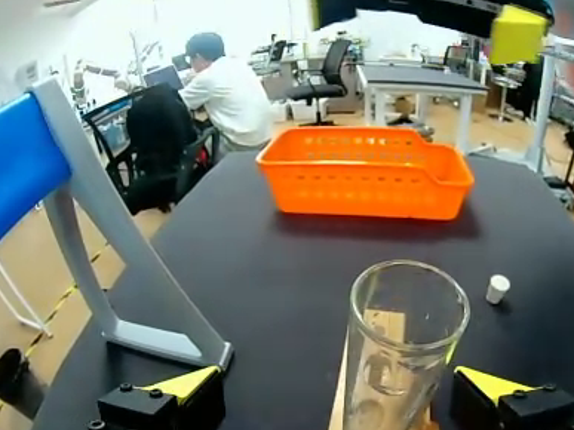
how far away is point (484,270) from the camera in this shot 313 mm
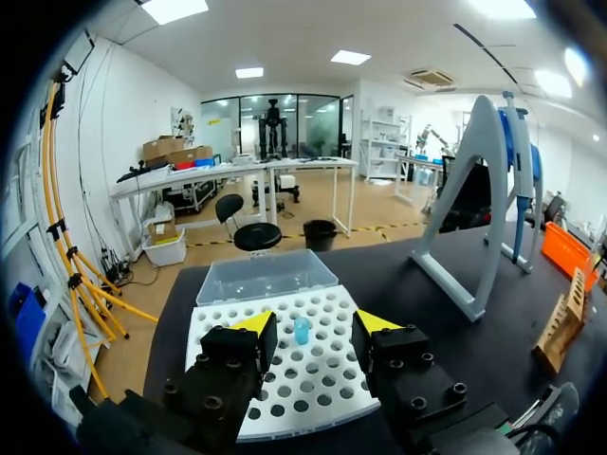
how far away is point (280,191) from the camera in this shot 2979 mm
